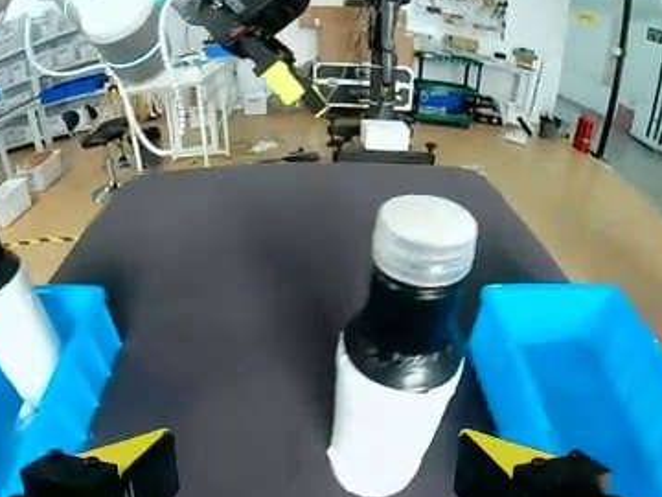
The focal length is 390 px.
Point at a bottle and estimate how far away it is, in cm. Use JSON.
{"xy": [401, 350], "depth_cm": 16.3}
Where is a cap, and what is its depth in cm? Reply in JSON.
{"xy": [425, 238], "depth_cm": 13.4}
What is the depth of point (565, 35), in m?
3.240
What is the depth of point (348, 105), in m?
3.244
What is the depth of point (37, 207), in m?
2.156
